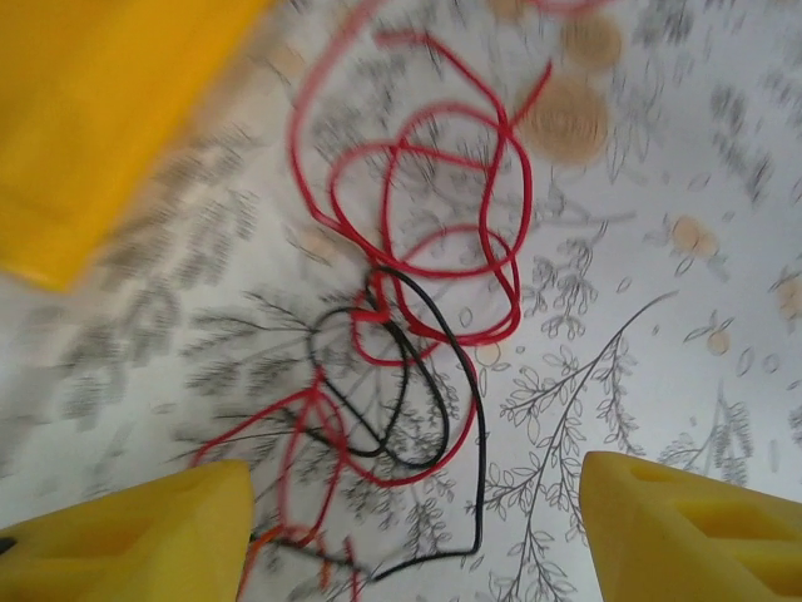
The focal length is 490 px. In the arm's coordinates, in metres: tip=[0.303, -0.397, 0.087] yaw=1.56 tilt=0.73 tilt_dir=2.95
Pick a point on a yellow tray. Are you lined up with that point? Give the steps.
Yellow tray: at (104, 75)
Going straight down, the gripper lands at: (383, 463)
Gap right in the image ≈ -0.074 m
Gap up in the image ≈ 0.095 m
Image right, in the arm's axes = (cos(yaw), sin(yaw)) = (cos(1.56), sin(1.56)) = (0.011, 1.000)
Image up, in the arm's axes = (-sin(yaw), cos(yaw)) = (-1.000, 0.011)
Move = gap right × image right + gap up × image up = -0.074 × (0.011, 1.000) + 0.095 × (-1.000, 0.011) = (-0.096, -0.073) m
Goal = tip + move = (0.303, -0.397) + (-0.096, -0.073) = (0.207, -0.470) m
Distance to move = √((-0.096)² + (-0.073)²) = 0.121 m
Lined up (within 0.02 m)? 0.121 ≥ 0.02, so no
